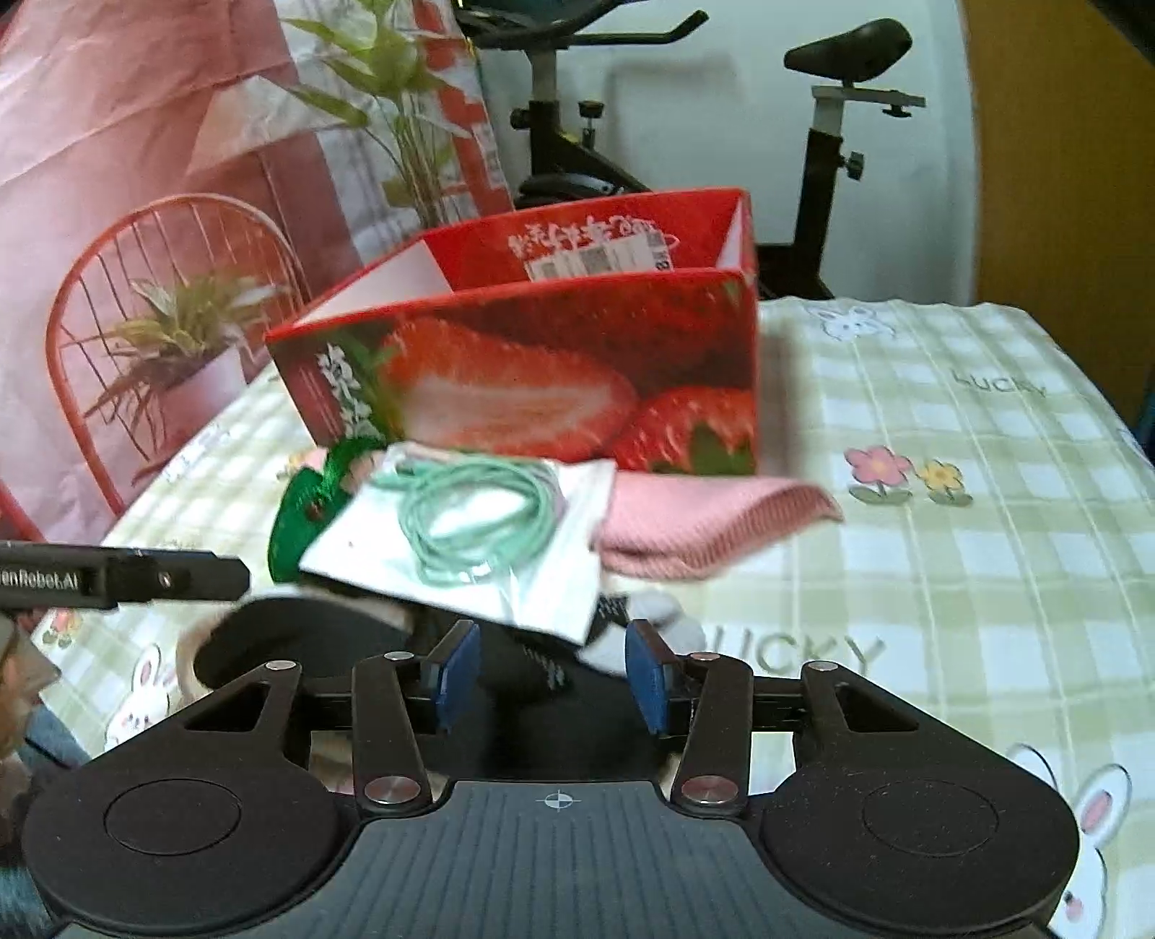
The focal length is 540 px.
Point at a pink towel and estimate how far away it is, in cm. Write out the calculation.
Pixel: (668, 526)
Opposite edges: (717, 569), (720, 477)
Size in pixels = sqrt((720 - 717)^2 + (569 - 477)^2) = 92 px
True size: about 4.5 cm
Depth = focal length * true size / size in pixels = 540 * 4.5 / 92 = 26.4 cm
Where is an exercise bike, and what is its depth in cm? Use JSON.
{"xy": [567, 170], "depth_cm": 101.4}
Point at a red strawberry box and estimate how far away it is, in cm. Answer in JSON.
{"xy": [599, 327], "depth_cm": 24.3}
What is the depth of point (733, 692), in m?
0.080
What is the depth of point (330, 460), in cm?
30.4
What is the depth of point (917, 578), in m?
0.213
